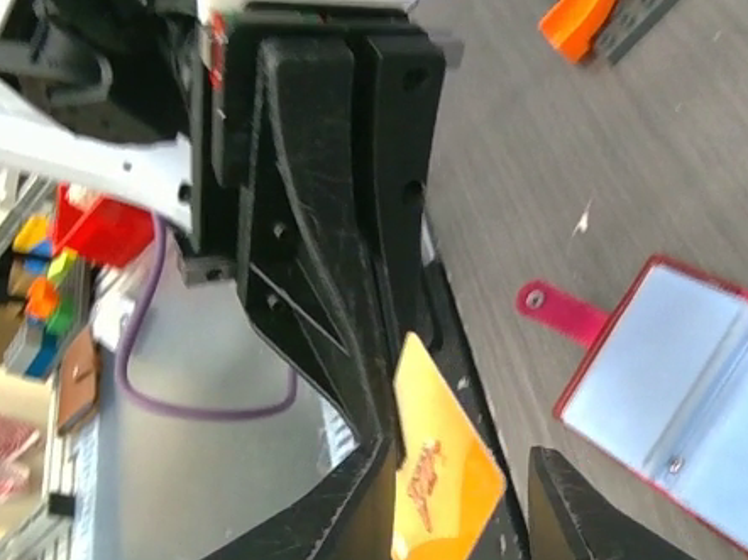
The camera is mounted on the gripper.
end effector tip to the gold-orange card distance (cm): 5.1
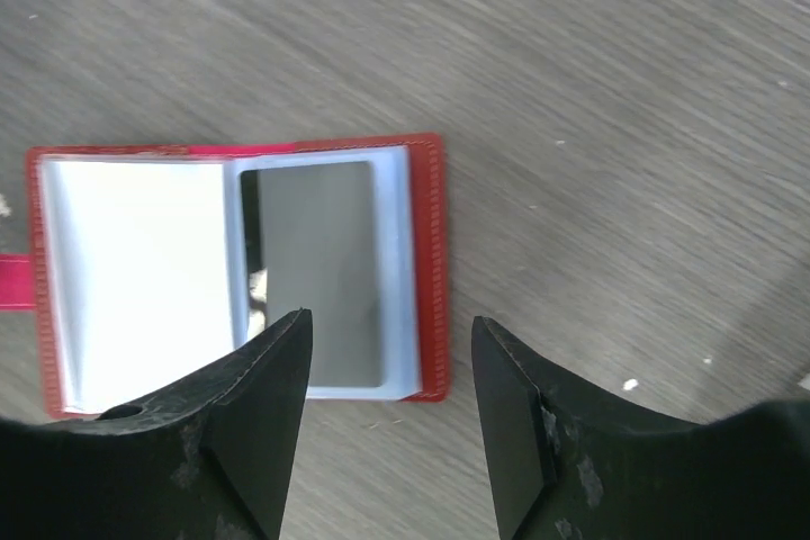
end effector tip to the small red folding card holder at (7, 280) distance (cm): 14.8
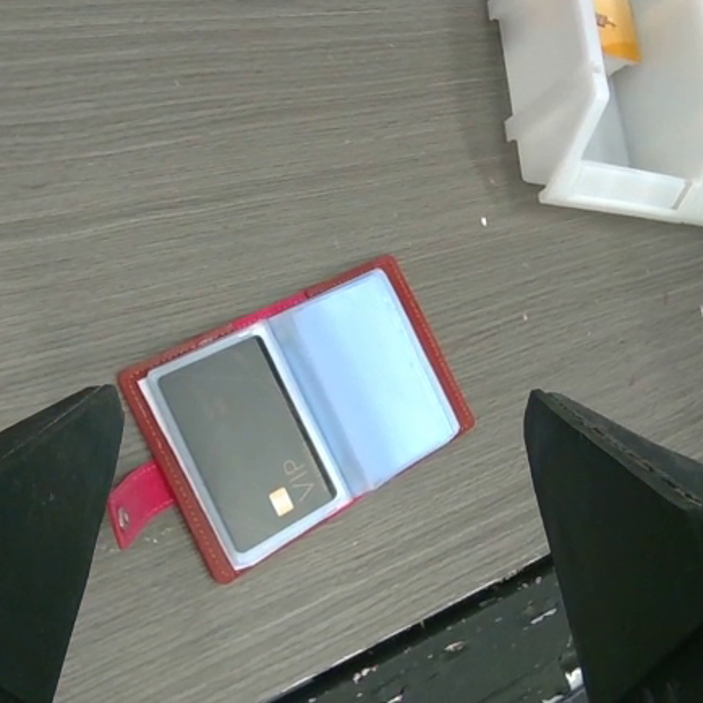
end effector tip to the dark grey credit card distance (cm): 17.6
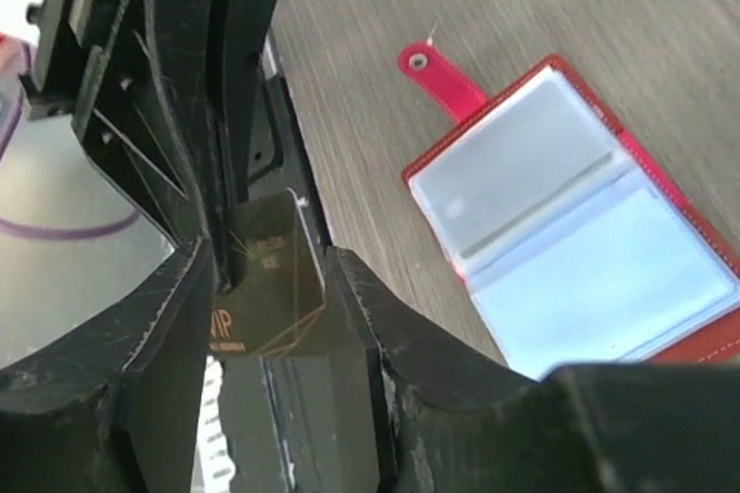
end effector tip to the red strap at (423, 65) distance (cm): 23.8
